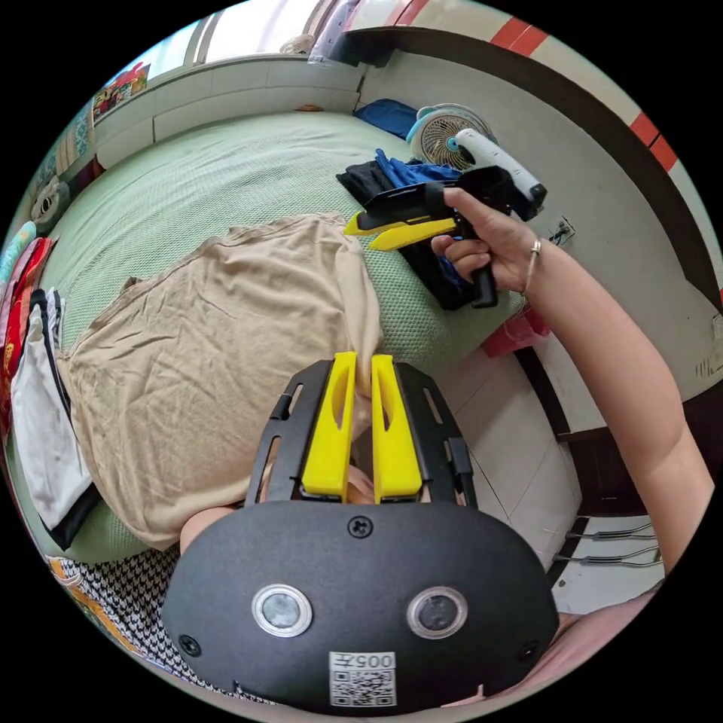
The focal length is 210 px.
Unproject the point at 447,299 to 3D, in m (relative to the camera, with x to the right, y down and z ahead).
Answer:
(0.137, -0.111, 0.323)

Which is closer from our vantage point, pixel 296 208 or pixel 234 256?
pixel 234 256

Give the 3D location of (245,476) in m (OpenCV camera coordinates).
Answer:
(-0.148, 0.136, 0.219)

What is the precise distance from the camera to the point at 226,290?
265mm

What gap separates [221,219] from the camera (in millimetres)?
290

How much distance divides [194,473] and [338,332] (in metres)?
0.27

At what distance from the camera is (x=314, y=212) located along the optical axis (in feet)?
1.12

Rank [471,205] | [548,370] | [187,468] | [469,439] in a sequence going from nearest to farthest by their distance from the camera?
[471,205], [187,468], [469,439], [548,370]

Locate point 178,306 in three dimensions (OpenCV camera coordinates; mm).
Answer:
(-278, -89, 236)

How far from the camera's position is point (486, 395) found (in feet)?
3.27

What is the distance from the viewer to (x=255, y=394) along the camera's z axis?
0.23 m

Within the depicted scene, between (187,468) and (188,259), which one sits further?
(188,259)

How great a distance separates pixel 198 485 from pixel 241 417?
0.12 m

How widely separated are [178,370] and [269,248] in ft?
0.77

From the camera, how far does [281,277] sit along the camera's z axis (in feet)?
0.95

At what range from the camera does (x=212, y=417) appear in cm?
21.5

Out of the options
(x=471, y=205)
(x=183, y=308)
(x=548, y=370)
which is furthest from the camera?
(x=548, y=370)

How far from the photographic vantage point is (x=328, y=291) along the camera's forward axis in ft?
0.98

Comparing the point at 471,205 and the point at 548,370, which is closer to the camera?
the point at 471,205

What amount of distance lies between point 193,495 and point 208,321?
23.8cm

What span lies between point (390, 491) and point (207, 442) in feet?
0.83

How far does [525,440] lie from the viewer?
39.82 inches

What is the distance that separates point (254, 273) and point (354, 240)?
0.573ft
